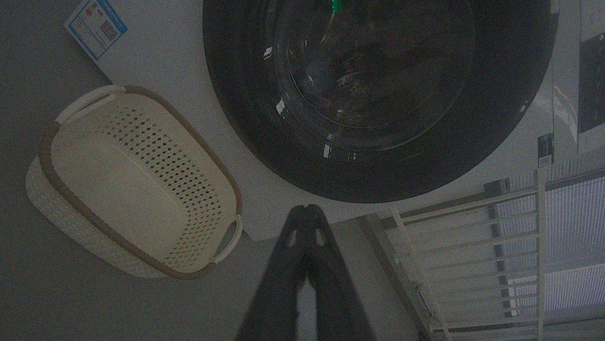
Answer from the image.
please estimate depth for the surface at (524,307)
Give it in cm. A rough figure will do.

about 155 centimeters

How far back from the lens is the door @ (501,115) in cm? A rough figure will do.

about 34 centimeters

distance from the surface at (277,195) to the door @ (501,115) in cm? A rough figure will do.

about 42 centimeters

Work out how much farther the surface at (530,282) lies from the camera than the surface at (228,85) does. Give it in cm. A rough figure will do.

about 108 centimeters

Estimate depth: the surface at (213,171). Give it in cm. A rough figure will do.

about 50 centimeters

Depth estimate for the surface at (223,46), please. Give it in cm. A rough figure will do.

about 36 centimeters

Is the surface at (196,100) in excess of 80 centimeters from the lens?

no

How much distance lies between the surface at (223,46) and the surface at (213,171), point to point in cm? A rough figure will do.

about 23 centimeters

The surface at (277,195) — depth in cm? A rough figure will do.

about 56 centimeters

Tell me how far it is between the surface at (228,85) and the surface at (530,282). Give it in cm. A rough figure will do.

about 204 centimeters

